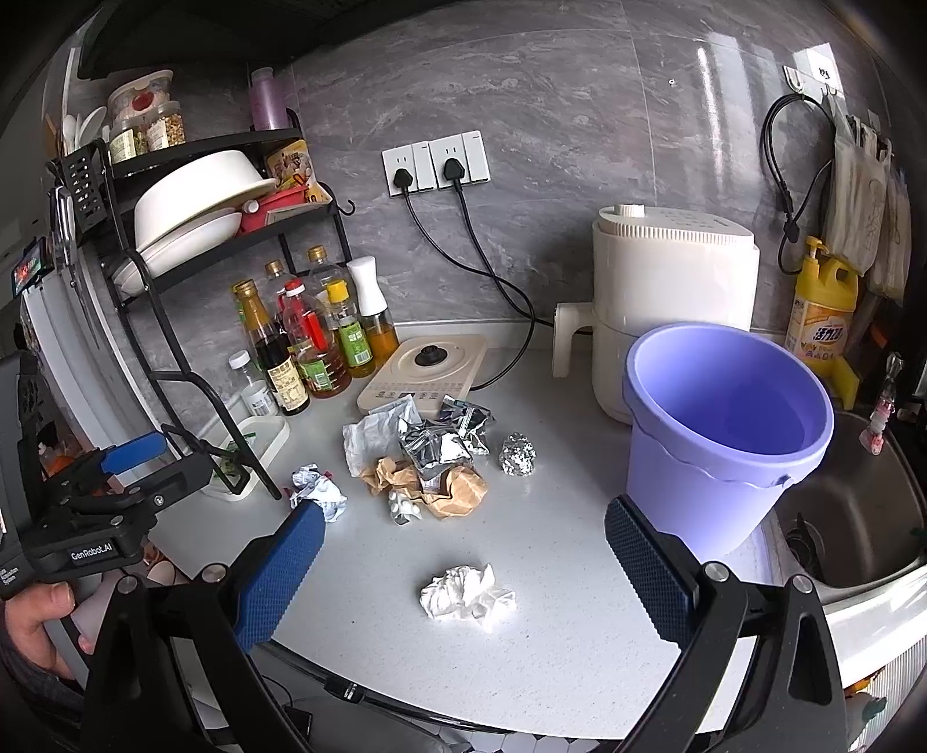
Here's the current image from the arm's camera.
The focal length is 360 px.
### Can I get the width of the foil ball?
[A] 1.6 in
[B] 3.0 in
A

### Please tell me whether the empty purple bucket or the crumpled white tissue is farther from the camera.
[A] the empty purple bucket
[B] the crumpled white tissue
A

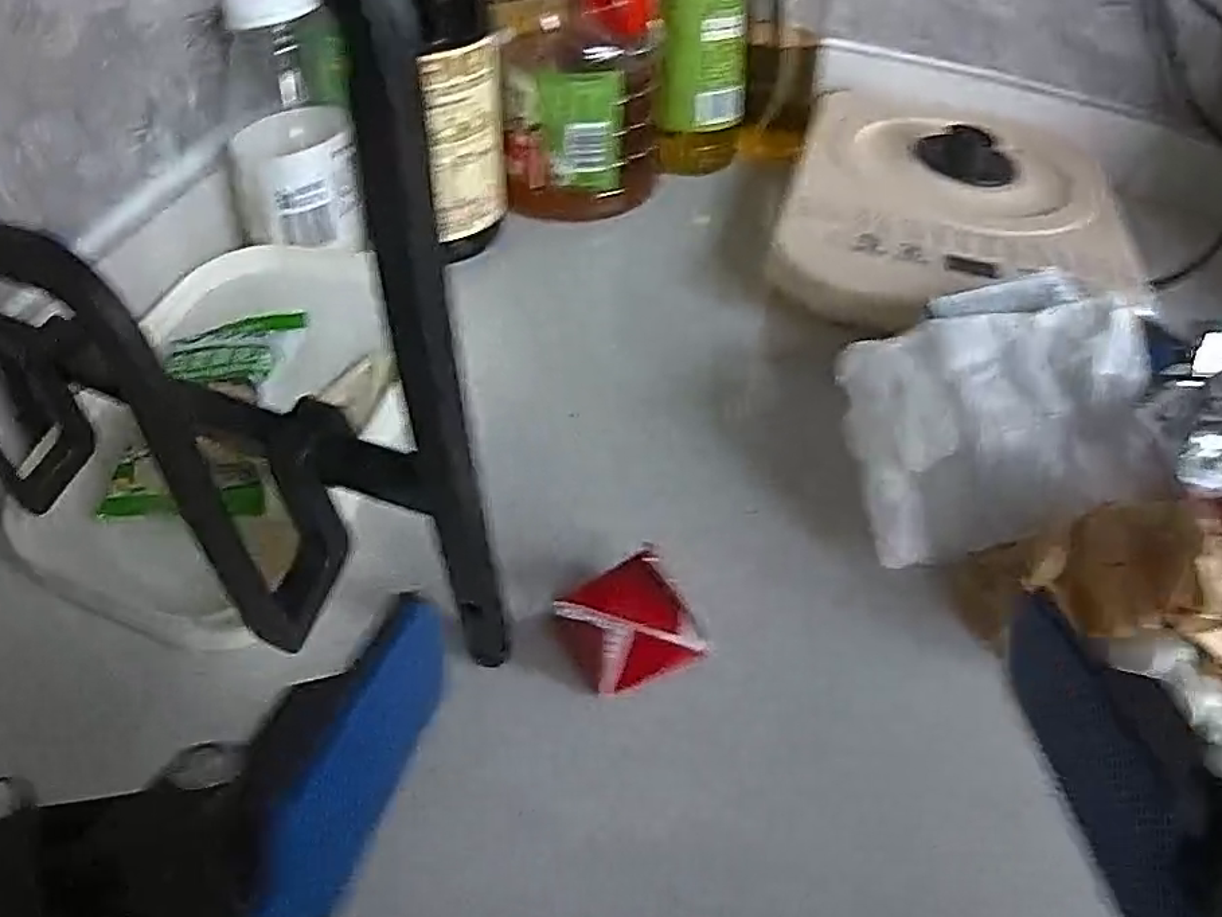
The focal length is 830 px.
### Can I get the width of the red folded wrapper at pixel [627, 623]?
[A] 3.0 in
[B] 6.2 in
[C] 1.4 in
C

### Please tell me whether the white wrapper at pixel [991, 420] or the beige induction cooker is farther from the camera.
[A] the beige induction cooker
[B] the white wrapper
A

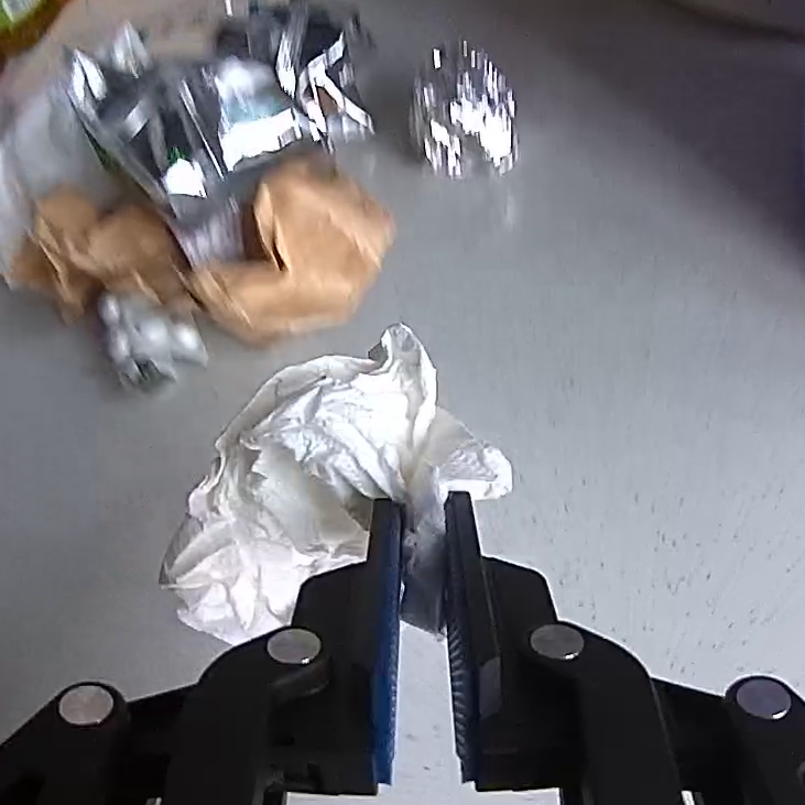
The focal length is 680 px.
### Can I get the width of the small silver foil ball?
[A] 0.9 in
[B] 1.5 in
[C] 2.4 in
B

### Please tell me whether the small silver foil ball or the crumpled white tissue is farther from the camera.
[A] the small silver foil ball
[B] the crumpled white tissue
A

